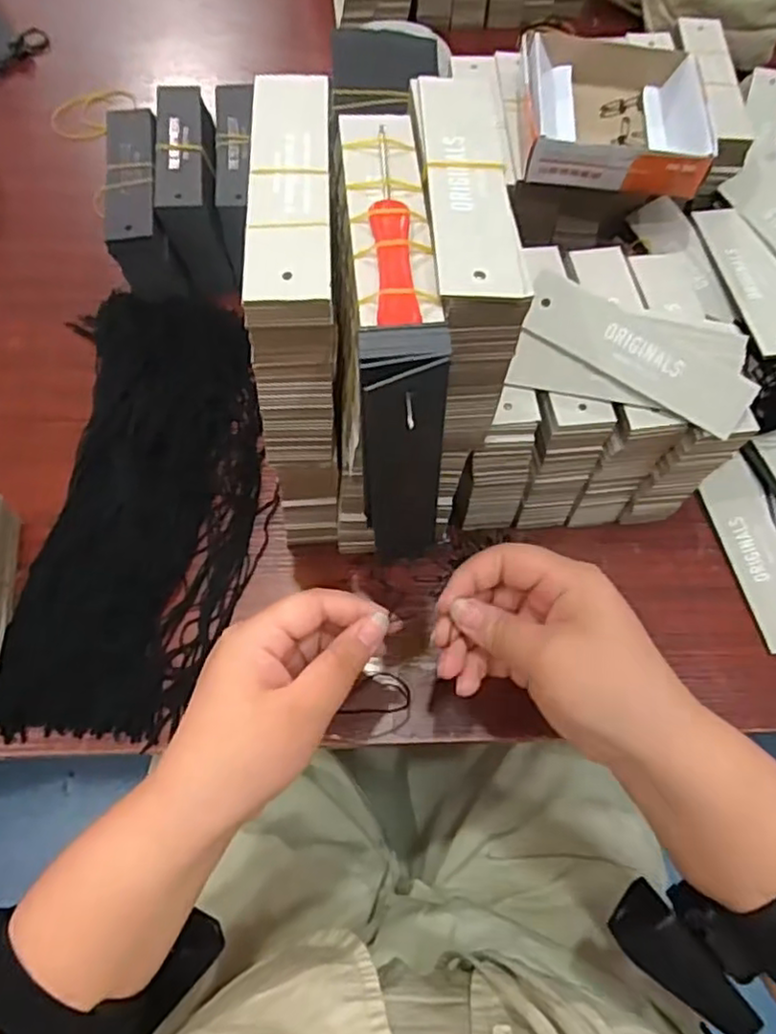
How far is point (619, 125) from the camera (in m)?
0.415
